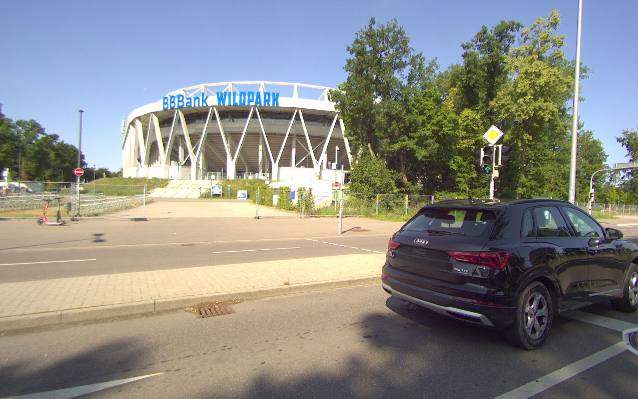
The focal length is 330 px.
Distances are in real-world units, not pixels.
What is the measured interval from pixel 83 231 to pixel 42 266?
7509mm

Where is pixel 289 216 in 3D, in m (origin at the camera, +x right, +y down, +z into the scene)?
(-2.34, 1.03, 23.96)

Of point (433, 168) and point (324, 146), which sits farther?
point (324, 146)

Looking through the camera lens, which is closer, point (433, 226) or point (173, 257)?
point (433, 226)

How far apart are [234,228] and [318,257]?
9.34 m

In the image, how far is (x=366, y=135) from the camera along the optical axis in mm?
40517

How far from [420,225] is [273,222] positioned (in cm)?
1630

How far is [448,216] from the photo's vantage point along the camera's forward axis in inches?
152

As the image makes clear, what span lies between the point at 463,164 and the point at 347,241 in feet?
97.7

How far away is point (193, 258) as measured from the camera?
8343 millimetres

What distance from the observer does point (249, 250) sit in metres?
9.99

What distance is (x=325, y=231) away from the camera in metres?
16.6

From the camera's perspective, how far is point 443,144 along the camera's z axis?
33.9 m

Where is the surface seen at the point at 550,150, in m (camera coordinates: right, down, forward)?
(30.33, -6.50, 43.36)

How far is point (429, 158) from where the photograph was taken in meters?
35.7

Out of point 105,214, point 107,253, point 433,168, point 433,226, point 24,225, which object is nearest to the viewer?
point 433,226

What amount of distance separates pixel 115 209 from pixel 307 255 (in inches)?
911

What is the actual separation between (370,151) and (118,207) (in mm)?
24265

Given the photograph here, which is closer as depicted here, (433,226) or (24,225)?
(433,226)

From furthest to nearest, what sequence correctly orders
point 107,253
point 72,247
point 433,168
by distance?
point 433,168, point 72,247, point 107,253

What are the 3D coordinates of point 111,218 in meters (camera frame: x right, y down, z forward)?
(-11.68, 0.91, 18.20)

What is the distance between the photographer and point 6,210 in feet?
67.6

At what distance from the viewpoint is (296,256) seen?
787 cm
